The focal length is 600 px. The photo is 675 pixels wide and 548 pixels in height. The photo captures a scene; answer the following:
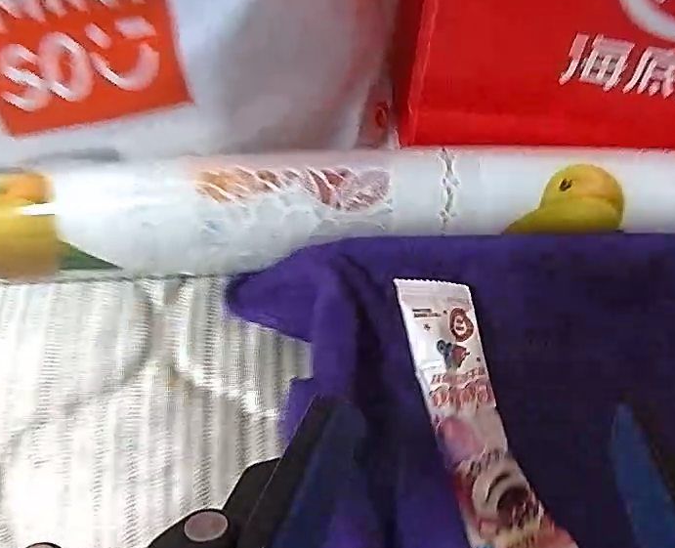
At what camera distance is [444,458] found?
8.54 inches

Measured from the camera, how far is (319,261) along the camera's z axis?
0.791 ft

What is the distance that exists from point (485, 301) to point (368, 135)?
0.108 meters

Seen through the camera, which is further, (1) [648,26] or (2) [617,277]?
(2) [617,277]

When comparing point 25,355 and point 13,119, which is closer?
point 13,119

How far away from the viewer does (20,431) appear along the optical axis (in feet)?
0.787

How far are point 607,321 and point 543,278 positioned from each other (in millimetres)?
41

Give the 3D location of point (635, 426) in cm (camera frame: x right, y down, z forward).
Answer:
(5.0, 2.7, 9.2)

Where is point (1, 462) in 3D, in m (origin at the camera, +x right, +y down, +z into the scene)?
(-0.156, 0.082, 0.231)

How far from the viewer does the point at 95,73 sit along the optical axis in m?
0.209

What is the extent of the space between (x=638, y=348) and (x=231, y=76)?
0.218 meters

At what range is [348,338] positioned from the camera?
0.751 ft

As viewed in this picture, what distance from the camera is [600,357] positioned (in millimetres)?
256

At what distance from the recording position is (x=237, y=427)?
0.807ft

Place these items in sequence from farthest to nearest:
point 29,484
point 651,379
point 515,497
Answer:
1. point 651,379
2. point 29,484
3. point 515,497

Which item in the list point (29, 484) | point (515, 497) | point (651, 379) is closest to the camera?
point (515, 497)

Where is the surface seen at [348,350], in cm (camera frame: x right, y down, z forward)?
(0.4, 2.9, 22.6)

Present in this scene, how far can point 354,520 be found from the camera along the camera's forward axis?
0.192 meters

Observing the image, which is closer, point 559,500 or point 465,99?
point 559,500

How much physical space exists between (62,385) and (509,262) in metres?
0.211

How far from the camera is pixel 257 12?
7.84 inches

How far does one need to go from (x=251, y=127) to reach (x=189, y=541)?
0.190 meters

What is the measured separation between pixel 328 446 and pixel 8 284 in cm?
24.2
